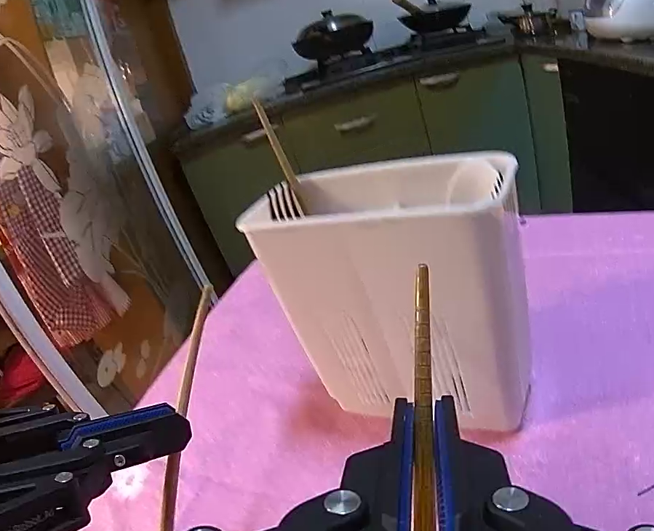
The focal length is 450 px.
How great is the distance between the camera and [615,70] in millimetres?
852

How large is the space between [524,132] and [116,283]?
1442 mm

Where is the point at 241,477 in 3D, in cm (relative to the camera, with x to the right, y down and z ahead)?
(-6.6, 14.7, 29.1)

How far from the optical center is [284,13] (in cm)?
176.5

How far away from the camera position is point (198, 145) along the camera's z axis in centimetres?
150.2

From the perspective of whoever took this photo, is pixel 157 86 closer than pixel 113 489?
No

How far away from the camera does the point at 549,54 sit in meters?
1.156

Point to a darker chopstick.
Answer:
[422, 337]

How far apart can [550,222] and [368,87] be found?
3.796 feet

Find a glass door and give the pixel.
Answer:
[20, 118]

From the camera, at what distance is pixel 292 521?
7.3 cm

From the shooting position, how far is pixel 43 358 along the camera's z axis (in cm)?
67.4

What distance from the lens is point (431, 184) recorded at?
234 mm

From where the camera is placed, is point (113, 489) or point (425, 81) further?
point (425, 81)

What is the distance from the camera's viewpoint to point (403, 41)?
1824mm

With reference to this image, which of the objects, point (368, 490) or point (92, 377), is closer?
point (368, 490)

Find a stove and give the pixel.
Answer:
(394, 54)

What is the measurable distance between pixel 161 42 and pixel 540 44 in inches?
58.75

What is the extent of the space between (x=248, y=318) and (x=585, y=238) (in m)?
0.352

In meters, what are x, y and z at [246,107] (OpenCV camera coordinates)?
(-0.326, -0.603, 1.635)
